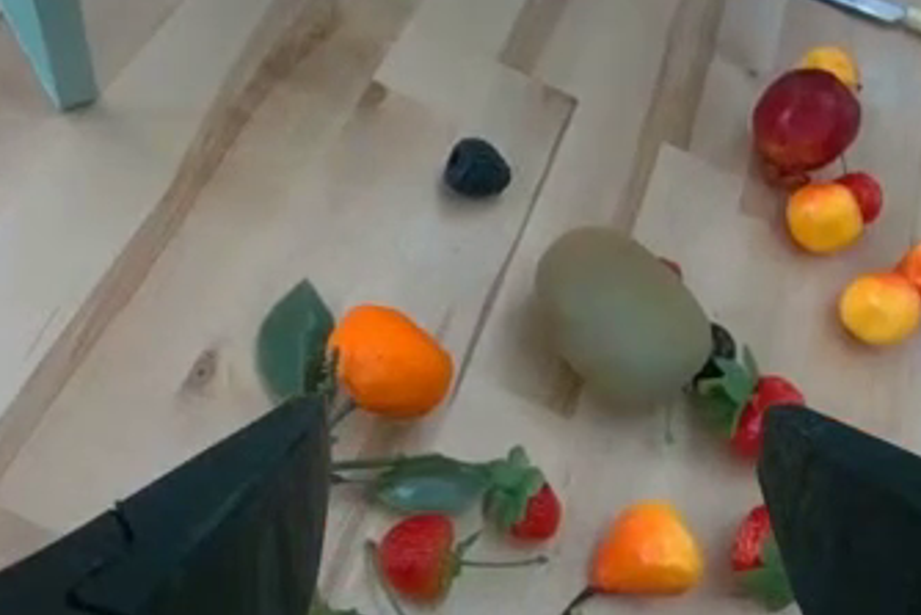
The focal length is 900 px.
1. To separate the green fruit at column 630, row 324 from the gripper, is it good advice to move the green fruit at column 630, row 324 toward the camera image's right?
yes
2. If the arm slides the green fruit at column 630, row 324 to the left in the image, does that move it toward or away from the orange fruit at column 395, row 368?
toward
